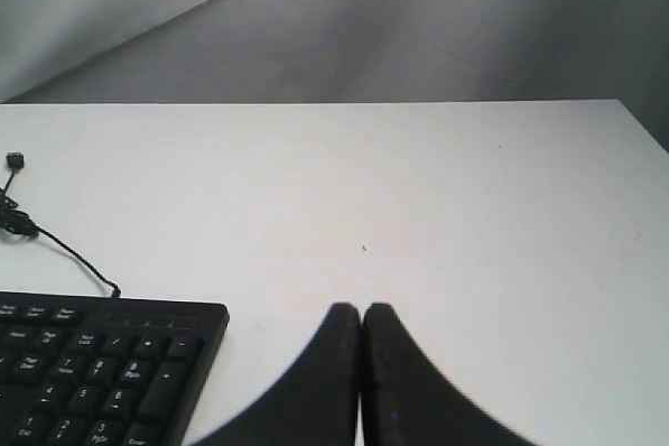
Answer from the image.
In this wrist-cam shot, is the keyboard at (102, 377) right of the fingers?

no

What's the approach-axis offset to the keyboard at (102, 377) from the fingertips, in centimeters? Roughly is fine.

16 cm

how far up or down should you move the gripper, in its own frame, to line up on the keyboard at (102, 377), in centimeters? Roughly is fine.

down 12 cm

